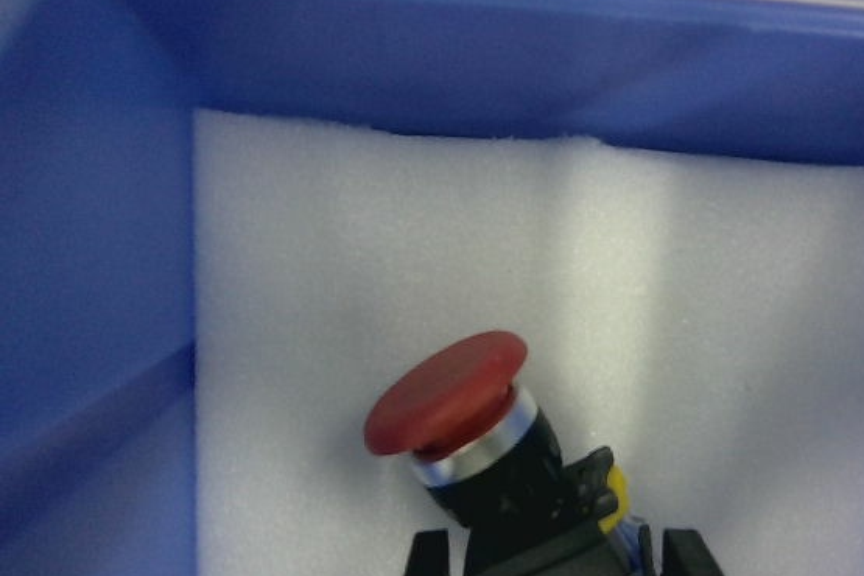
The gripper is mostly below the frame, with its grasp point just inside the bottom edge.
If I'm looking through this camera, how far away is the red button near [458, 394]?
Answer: approximately 144 mm
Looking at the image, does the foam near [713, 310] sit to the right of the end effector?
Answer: yep
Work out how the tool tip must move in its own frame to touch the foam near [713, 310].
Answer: 38 mm right / 56 mm up / 17 mm forward
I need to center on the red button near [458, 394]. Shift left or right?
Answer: left
